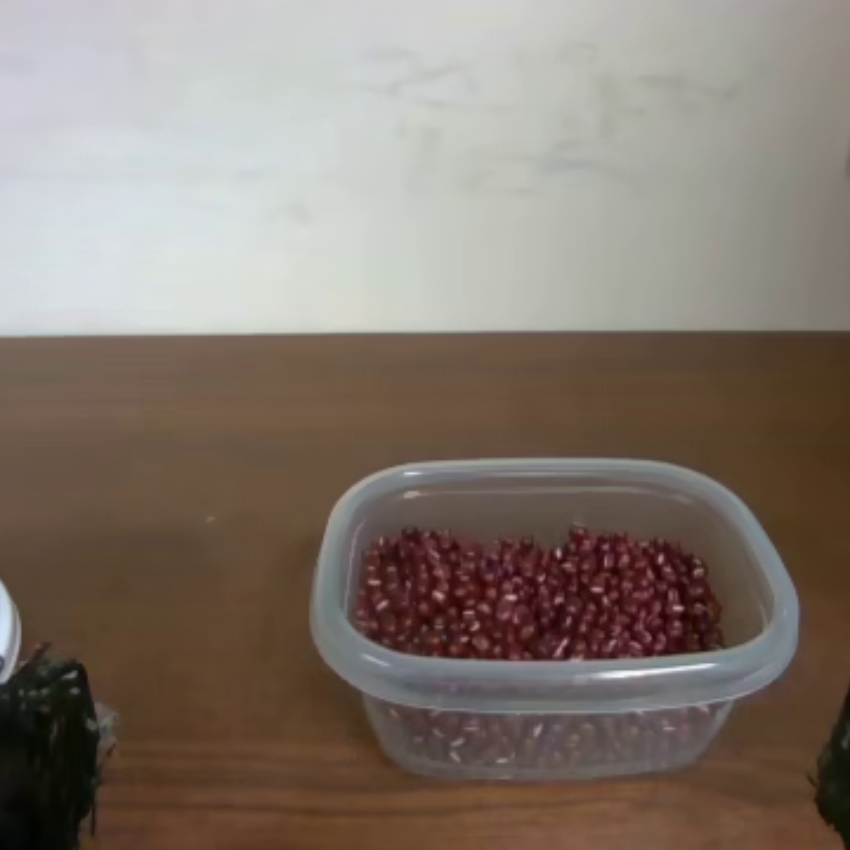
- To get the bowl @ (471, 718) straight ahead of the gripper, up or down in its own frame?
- Down
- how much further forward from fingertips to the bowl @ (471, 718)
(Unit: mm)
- 109 mm
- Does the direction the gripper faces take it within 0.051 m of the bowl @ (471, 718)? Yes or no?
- No
